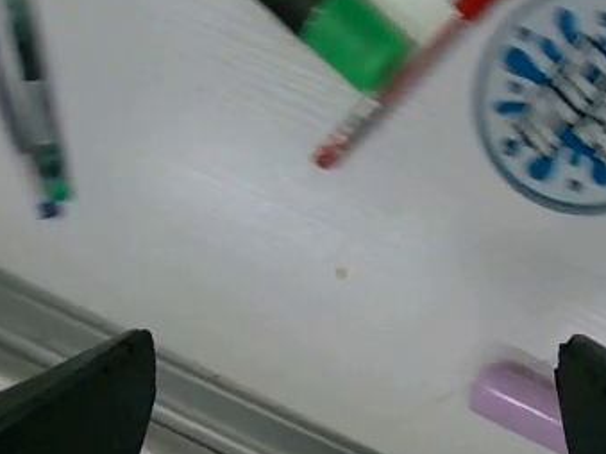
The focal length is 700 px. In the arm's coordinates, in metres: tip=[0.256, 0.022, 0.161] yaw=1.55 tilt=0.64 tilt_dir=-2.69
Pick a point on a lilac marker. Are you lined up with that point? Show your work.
Lilac marker: at (513, 395)
Going straight down, the gripper lands at: (487, 199)
Offset right in the image ≈ 0.018 m
Offset up in the image ≈ -0.080 m
Image right, in the arm's axes = (cos(yaw), sin(yaw)) = (cos(1.55), sin(1.55)) = (0.021, 1.000)
Image up, in the arm's axes = (-sin(yaw), cos(yaw)) = (-1.000, 0.021)
Move = offset right * image right + offset up * image up = 0.018 * (0.021, 1.000) + (-0.080) * (-1.000, 0.021) = (0.080, 0.016) m
Goal = tip + move = (0.256, 0.022) + (0.080, 0.016) = (0.336, 0.038) m
Length of the move = sqrt(0.080^2 + 0.016^2) = 0.082 m
Lined up (within 0.02 m)? 0.082 >= 0.02, so no
